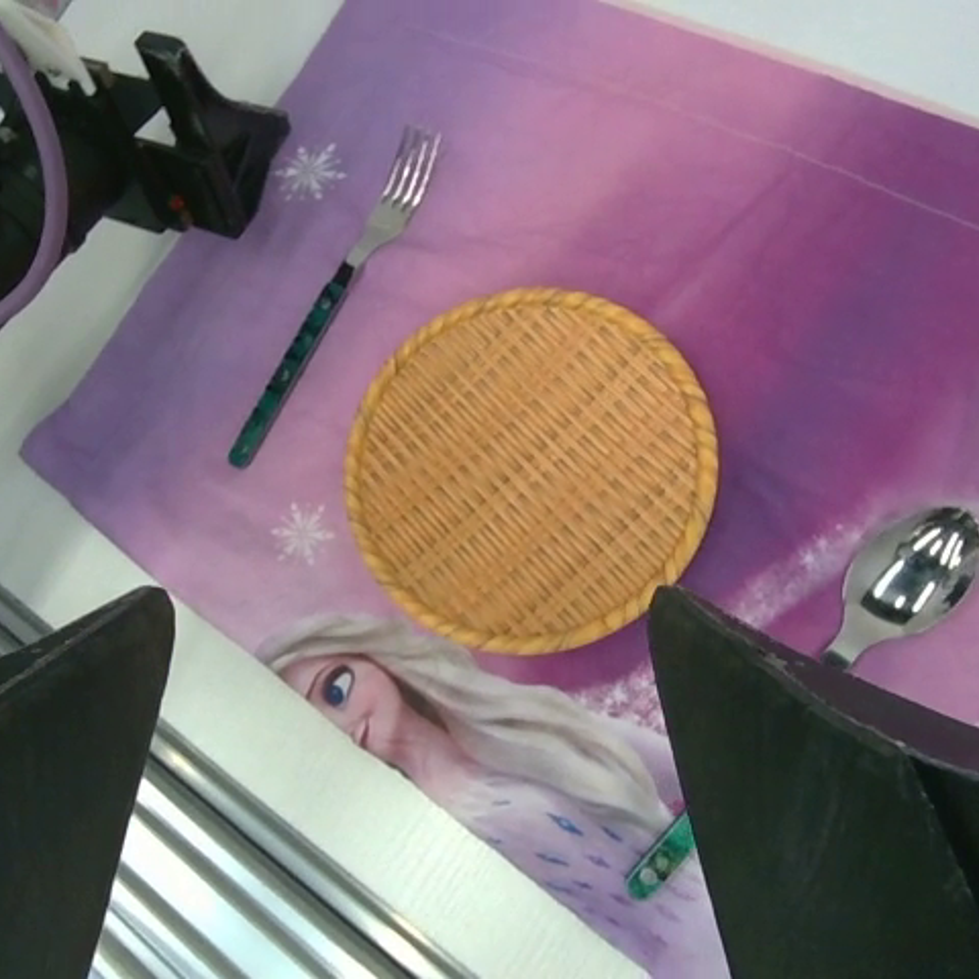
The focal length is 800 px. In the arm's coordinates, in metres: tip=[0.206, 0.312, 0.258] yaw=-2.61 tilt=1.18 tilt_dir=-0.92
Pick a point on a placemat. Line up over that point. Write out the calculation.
Placemat: pixel (535, 453)
Spot straight below the gripper: (552, 681)
Offset right in the image ≈ -0.003 m
Offset up in the image ≈ 0.109 m
Image right, in the arm's axes = (cos(yaw), sin(yaw)) = (cos(-2.61), sin(-2.61)) = (-0.862, -0.507)
Image up, in the arm's axes = (-sin(yaw), cos(yaw)) = (0.507, -0.862)
Move = offset right × image right + offset up × image up = -0.003 × (-0.862, -0.507) + 0.109 × (0.507, -0.862) = (0.058, -0.092) m
New position = tip + move = (0.206, 0.312) + (0.058, -0.092) = (0.264, 0.220) m
Distance to move = √(0.058² + (-0.092)²) = 0.109 m
Lined up to begin with (within 0.02 m)? 0.109 ≥ 0.02, so no
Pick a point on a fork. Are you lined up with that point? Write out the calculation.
Fork: pixel (417, 158)
Spot straight below the gripper: (552, 681)
Offset right in the image ≈ -0.065 m
Offset up in the image ≈ 0.294 m
Image right, in the arm's axes = (cos(yaw), sin(yaw)) = (cos(-2.61), sin(-2.61)) = (-0.862, -0.507)
Image up, in the arm's axes = (-sin(yaw), cos(yaw)) = (0.507, -0.862)
Move = offset right × image right + offset up × image up = -0.065 × (-0.862, -0.507) + 0.294 × (0.507, -0.862) = (0.205, -0.220) m
New position = tip + move = (0.206, 0.312) + (0.205, -0.220) = (0.411, 0.092) m
Distance to move = √(0.205² + (-0.220)²) = 0.301 m
Lined up (within 0.02 m)? 0.301 ≥ 0.02, so no
